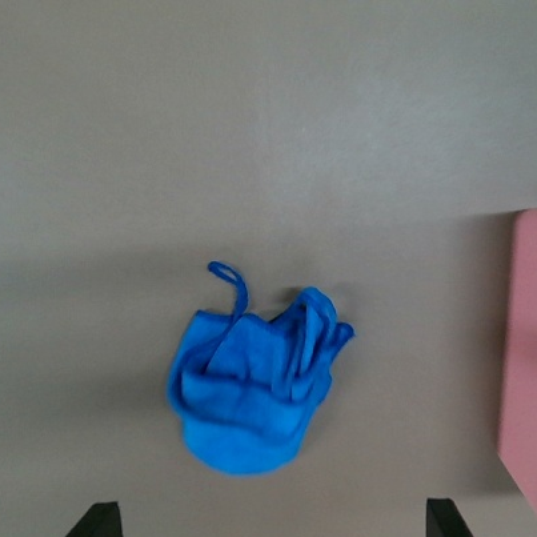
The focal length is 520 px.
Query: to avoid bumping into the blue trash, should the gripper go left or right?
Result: right
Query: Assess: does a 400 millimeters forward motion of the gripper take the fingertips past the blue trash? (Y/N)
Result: Y
